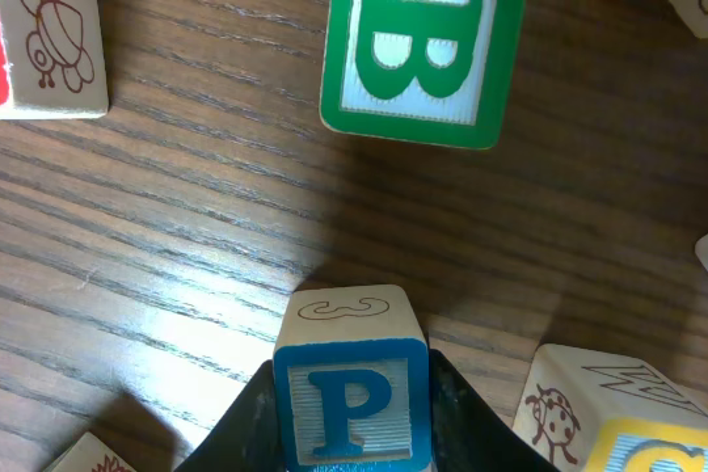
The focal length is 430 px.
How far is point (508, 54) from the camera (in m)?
0.068
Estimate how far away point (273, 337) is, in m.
0.112
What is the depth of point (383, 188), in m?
0.103
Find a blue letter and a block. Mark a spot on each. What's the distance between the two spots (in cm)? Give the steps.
Blue letter: pixel (332, 380), depth ~ 8.1 cm
Block: pixel (352, 353), depth ~ 8.0 cm
Gap in the image plane ~ 0.7 cm
Depth gap = 8.1 - 8.0 = 0.1 cm
Total distance = sqrt(gap in the image plane**2 + depth gap**2) = sqrt(0.7**2 + 0.1**2) = 0.7 cm
